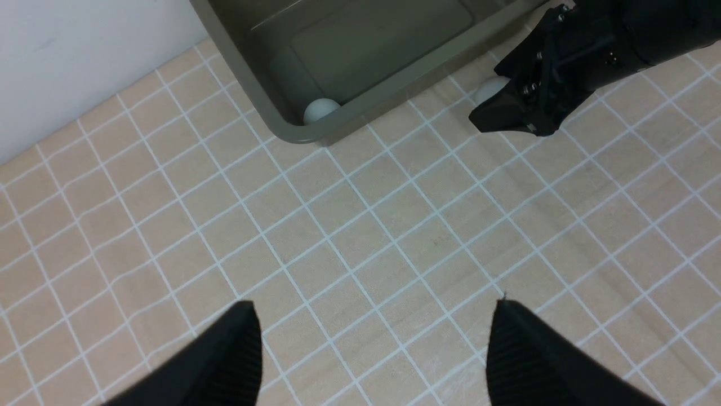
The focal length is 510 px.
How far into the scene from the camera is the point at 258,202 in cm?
48.0

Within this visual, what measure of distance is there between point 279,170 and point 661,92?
37.8 centimetres

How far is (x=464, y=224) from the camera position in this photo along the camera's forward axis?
0.462 m

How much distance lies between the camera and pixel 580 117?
1.613 feet

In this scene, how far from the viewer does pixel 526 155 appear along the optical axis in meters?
0.481

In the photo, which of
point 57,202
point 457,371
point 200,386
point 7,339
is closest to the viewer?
point 200,386

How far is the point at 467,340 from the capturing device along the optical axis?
42.8cm

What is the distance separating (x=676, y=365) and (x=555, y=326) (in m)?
0.097

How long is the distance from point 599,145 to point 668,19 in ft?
0.602

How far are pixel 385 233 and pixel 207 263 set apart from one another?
16.4cm

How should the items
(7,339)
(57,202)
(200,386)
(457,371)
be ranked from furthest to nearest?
(57,202)
(7,339)
(457,371)
(200,386)

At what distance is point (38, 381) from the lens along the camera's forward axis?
0.440 m

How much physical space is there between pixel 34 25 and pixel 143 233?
19.9 centimetres

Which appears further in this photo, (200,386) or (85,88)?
(85,88)

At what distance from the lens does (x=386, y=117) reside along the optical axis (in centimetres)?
50.3

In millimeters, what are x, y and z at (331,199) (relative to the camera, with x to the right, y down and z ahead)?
(-29, -10, 477)

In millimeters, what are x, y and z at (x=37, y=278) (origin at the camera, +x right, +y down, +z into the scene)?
(-299, 63, 470)

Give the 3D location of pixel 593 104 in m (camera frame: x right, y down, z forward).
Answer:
(0.224, -0.102, 0.496)

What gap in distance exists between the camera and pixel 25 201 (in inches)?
19.58

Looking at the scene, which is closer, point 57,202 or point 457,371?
point 457,371

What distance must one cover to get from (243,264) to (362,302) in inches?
4.49

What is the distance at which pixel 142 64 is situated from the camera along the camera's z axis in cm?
52.6

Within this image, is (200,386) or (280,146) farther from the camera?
(280,146)
